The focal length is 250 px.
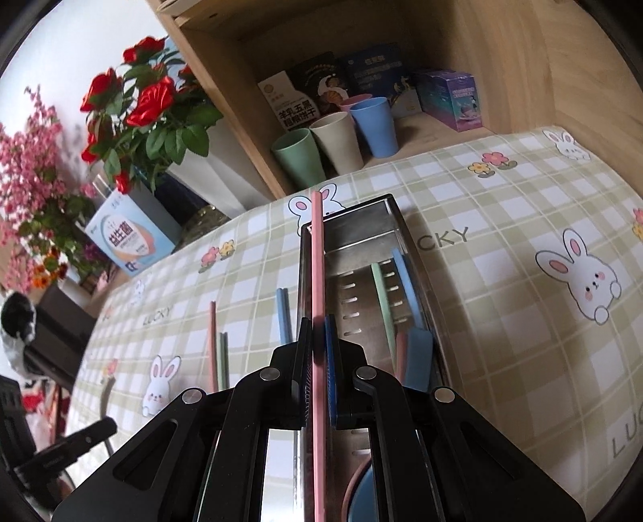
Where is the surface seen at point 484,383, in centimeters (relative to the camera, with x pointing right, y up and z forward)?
(10.8, -7.6, 12.1)

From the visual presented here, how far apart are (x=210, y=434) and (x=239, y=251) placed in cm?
31.0

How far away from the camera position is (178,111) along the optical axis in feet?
0.875

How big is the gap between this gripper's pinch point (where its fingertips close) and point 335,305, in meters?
0.091

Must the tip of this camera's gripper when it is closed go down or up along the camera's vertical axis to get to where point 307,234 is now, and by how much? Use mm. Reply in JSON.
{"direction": "up", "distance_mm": 67}

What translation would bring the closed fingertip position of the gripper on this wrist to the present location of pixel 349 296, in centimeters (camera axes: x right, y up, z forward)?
(2.7, 1.0, 8.9)

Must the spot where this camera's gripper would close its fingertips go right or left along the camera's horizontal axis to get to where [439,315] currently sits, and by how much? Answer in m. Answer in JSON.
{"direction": "right", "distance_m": 0.071}

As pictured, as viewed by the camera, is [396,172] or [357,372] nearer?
[357,372]

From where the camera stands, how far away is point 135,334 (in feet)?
1.147

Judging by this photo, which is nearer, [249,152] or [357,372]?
[357,372]

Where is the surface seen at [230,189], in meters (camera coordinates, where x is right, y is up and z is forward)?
(-0.146, 0.130, 0.386)

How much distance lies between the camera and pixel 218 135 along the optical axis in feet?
1.041

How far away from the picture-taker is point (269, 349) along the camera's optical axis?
0.710 ft

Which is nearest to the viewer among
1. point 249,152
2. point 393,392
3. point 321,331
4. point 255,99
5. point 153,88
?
point 393,392

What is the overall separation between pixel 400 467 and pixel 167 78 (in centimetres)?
40.5

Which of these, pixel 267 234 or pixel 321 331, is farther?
pixel 267 234

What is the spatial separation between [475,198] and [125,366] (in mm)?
562

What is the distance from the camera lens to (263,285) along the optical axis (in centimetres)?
27.9

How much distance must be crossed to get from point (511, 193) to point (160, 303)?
53.7cm

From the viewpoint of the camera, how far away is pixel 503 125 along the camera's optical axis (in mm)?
285

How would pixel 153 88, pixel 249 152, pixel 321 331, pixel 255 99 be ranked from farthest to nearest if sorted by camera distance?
pixel 255 99 → pixel 249 152 → pixel 153 88 → pixel 321 331

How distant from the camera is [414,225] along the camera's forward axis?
0.240m

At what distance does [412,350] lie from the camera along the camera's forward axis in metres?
0.140

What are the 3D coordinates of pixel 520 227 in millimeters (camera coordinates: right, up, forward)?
(195, 38, 177)

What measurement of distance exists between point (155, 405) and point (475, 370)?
0.335 m

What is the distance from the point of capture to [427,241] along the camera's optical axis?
0.717 ft

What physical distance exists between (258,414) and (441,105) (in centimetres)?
55.9
